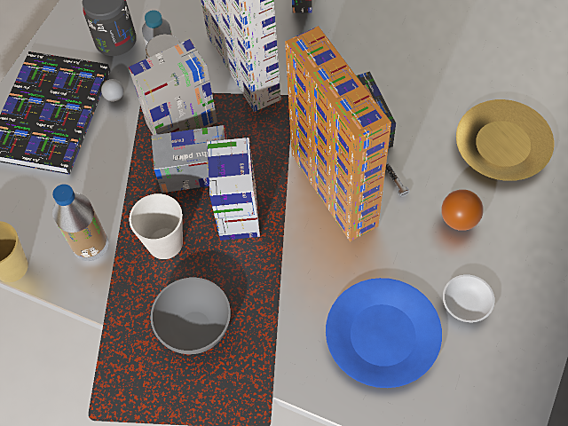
### The surface at 65,271 is how far from the camera? Measure in m.
1.41 m.

### How far is the ball at pixel 461,209 from me, looking through this camera? Measure in m.
1.37 m.

### How far is the plate at pixel 505,139 from me, looking through this camera? Measure in m.
1.49 m.

### What's the z-distance of the bolt at pixel 398,182 from the camera? Measure in m.
1.45 m.

### Tell me which of the surface at 41,79 and the surface at 171,283 sits nearer to the lens.
The surface at 171,283.

### distance the book at pixel 50,111 and the surface at 471,169
Measure in m.
0.75 m.

### How far away does the surface at 382,350 sit from the point where this was shot? Measure in m.
1.32 m.

### What's the straight distance from the plate at pixel 505,139 over to the ball at pixel 461,209? Measure in m.
0.20 m.

